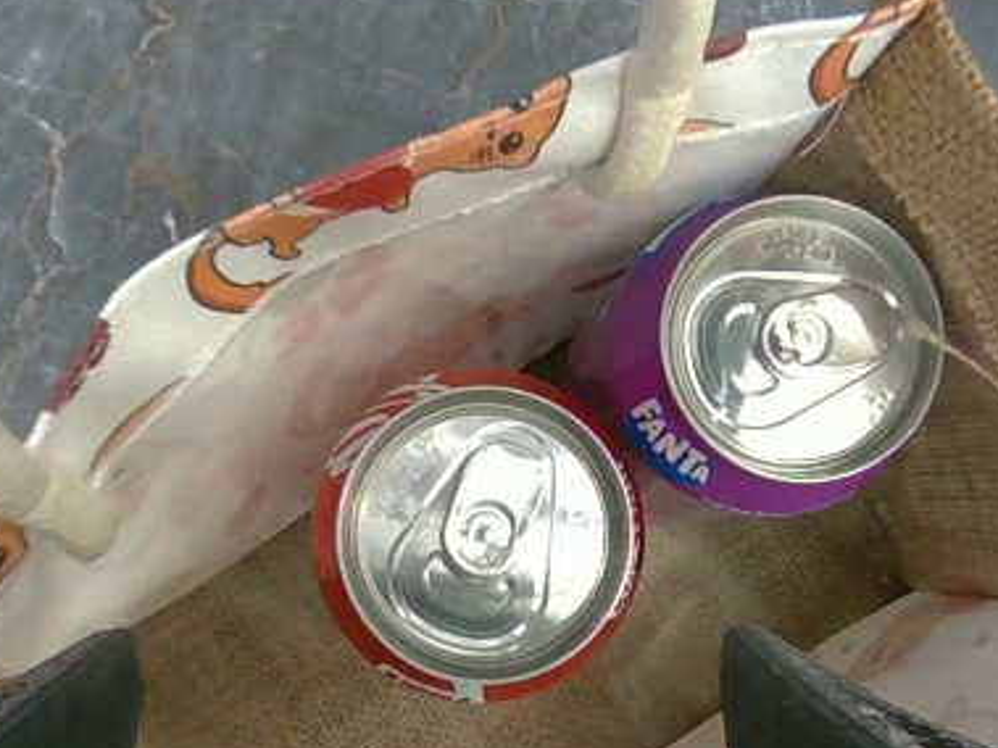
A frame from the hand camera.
sensor-to-purple Fanta can at pixel (767, 359) distance:
8 inches
